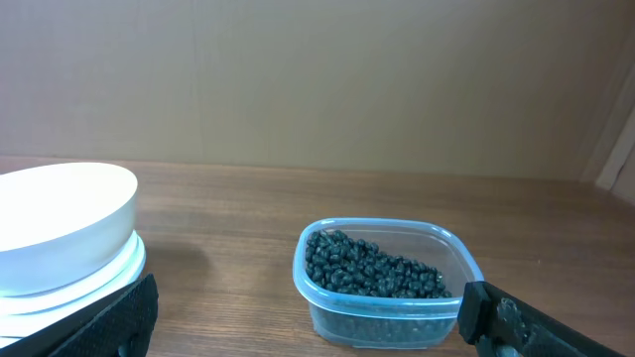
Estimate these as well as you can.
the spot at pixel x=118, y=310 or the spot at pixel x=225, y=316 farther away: the spot at pixel x=225, y=316
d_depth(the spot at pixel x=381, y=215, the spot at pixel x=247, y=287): 5.6 in
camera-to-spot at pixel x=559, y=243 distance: 17.4 in
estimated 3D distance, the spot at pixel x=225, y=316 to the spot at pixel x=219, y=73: 16.4 in
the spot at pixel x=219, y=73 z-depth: 22.3 in
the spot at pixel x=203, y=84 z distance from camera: 22.7 in
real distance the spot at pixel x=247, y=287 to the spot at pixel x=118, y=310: 11.2 in
